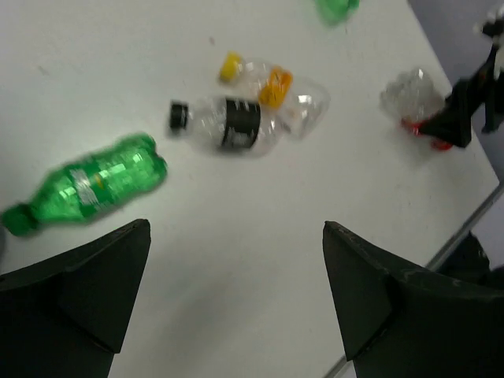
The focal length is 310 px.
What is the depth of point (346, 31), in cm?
50.0
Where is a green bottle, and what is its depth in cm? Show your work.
Location: (102, 180)
Edges: (69, 163), (94, 215)
Size in the image = √((94 - 69)² + (215 - 163)²) = 58 px
True size ≈ 5.6 cm
Depth = focal length · true size / size in the image = 310 · 5.6 / 58 = 29.9 cm
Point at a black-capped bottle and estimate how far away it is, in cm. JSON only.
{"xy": [217, 124], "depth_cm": 34.9}
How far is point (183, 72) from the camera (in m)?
0.396
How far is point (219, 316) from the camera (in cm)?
39.0
